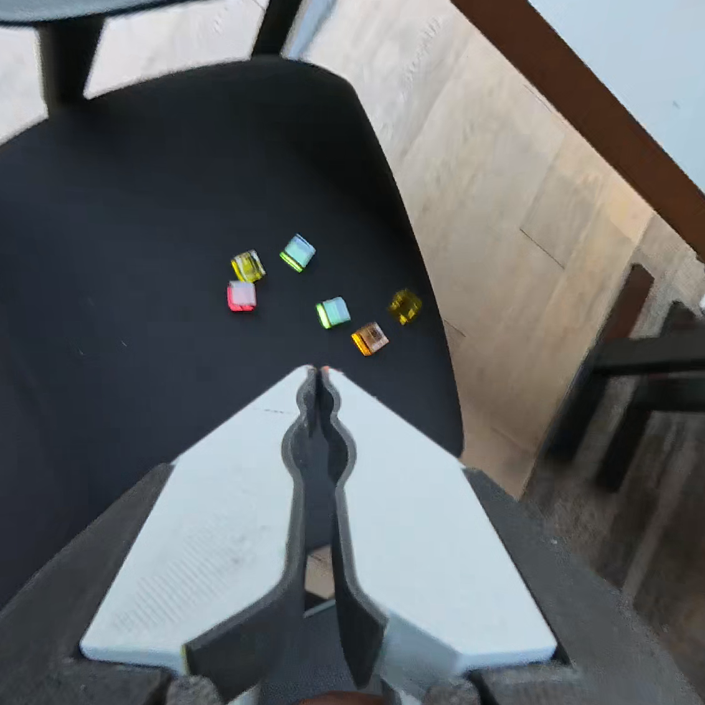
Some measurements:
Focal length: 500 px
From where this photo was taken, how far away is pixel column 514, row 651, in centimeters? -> roughly 6.1 centimeters
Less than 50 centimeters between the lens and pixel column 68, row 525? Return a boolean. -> true
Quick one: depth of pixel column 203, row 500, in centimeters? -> roughly 8.3 centimeters
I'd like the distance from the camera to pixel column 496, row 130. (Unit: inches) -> roughly 50.7 inches
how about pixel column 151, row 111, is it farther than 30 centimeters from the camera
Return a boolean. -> true
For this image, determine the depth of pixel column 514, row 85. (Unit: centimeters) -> roughly 132.1 centimeters
